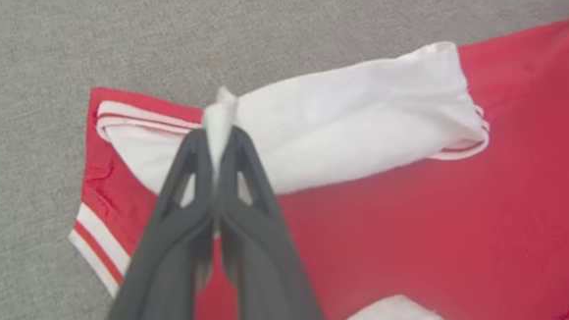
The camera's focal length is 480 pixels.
### what is distance of pixel 349,277 to the camera
A rough figure will do. Tell me briefly.
Close to 23 cm.

### Can you tell how far pixel 159,254 is from the camera? A rough figure will do. Tell me briefly.
The camera is 7 cm from pixel 159,254.

### Determine whether pixel 47,157 or pixel 533,202 is closer to the camera. Tell me briefly.
Pixel 47,157 is nearer the lens.

